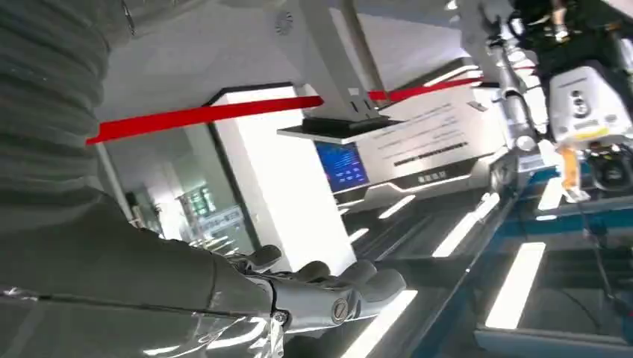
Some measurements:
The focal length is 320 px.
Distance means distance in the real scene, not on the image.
What distance separates pixel <522, 16> from pixel <506, 17>?
Answer: Somewhere around 0.11 metres.
Which has the larger distance to the camera, pixel <494, 47> or pixel <571, 184>?
Answer: Pixel <494, 47> is the farther one.
how much behind pixel <506, 17> is pixel <164, 35>
Answer: Close to 0.29 metres.
Q: distance between pixel <587, 27> and pixel <517, 17>?
Answer: Straight line: 0.31 metres.
How far away does pixel <517, 17> sit from the point where this was shot?
Answer: I'd estimate 1.63 metres.
I'd like the distance from the camera to pixel <587, 27>.
Answer: Close to 1.44 metres.
